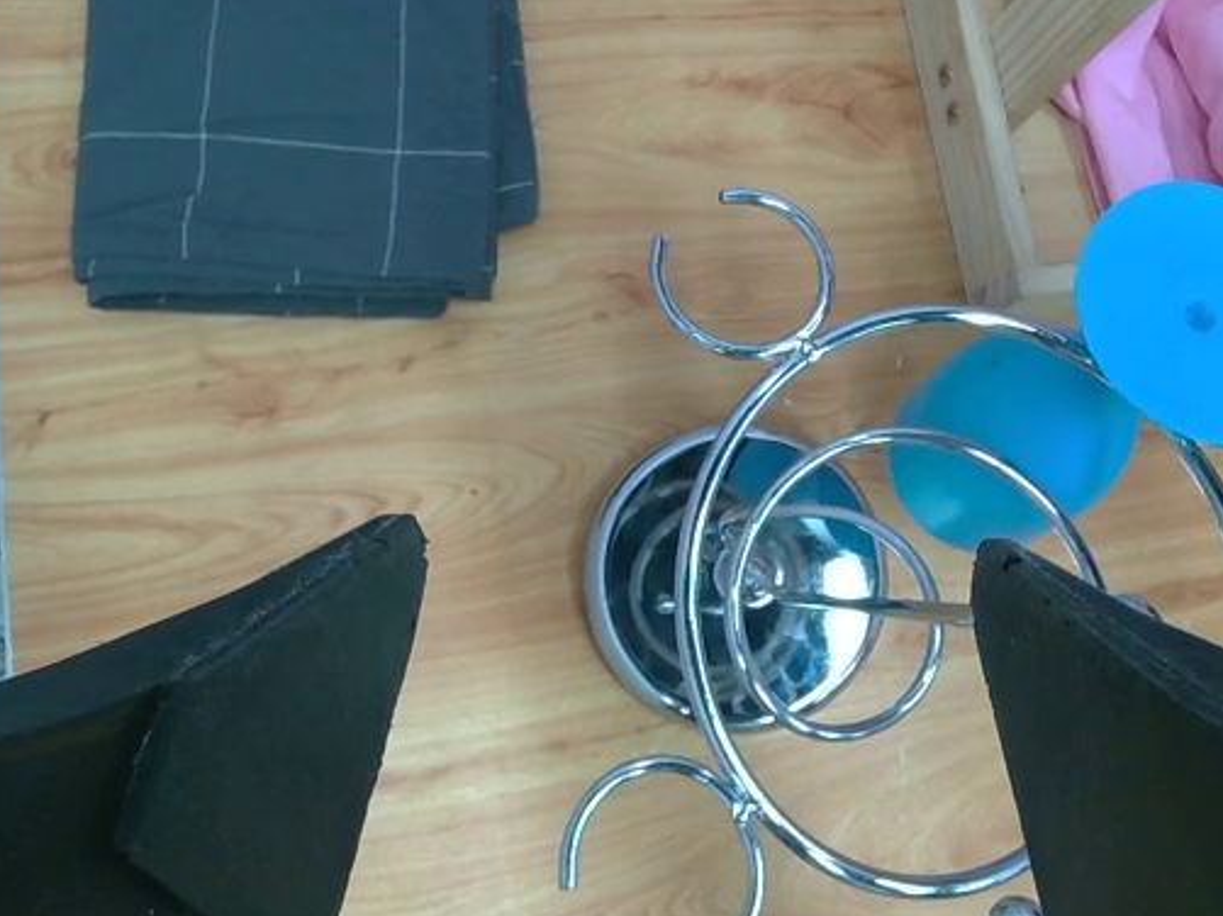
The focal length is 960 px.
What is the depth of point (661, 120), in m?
0.50
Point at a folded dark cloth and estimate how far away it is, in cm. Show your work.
Position in the image: (291, 66)
Edges: (84, 75), (525, 75)
Size in the image = 525 - 84 = 441 px
True size ~ 20.0 cm
Distance = focal length * true size / size in the image = 960 * 20.0 / 441 = 43.5 cm
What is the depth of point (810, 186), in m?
0.51
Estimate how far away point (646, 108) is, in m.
0.50
